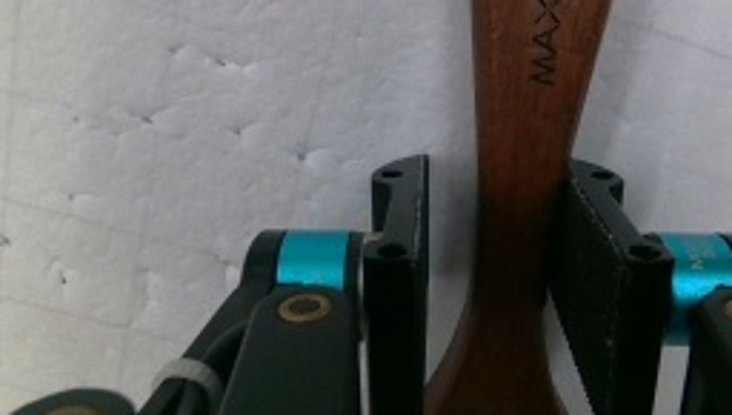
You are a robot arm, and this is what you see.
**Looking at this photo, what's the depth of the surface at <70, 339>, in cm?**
12.3 centimeters

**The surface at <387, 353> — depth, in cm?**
7.3 centimeters

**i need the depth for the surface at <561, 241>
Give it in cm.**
8.1 centimeters

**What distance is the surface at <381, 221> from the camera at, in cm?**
9.1 centimeters

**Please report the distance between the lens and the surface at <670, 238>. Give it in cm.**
7.3 centimeters

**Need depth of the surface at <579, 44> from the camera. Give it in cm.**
7.3 centimeters

